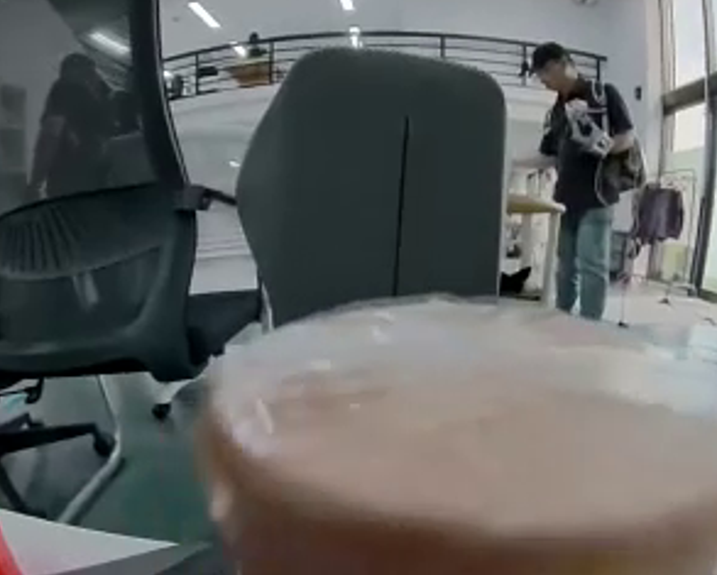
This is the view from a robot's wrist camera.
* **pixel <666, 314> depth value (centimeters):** 225
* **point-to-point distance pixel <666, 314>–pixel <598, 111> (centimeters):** 182
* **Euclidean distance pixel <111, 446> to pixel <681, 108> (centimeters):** 557
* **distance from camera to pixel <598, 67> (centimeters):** 421
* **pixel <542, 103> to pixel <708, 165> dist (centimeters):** 217
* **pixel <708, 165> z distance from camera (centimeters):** 284
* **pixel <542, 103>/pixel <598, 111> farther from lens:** pixel <542, 103>
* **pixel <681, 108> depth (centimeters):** 322
